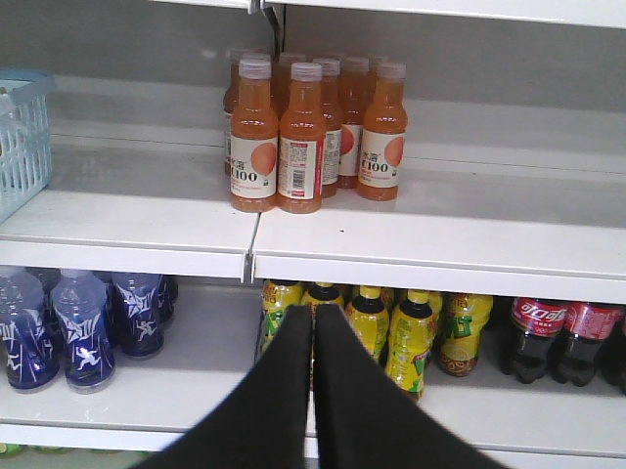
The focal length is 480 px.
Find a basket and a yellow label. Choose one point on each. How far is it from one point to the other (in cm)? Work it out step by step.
Basket: at (24, 132), depth ≈ 60.5 cm
Yellow label: at (370, 326), depth ≈ 69.9 cm
Gap across the image ≈ 51.3 cm
Depth gap = 69.9 − 60.5 = 9.4 cm
Total distance = √(gap across the image² + depth gap²) = √(51.3² + 9.4²) = 52.2 cm
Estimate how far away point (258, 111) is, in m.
0.619
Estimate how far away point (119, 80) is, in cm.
82.8
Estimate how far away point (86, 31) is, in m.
0.795
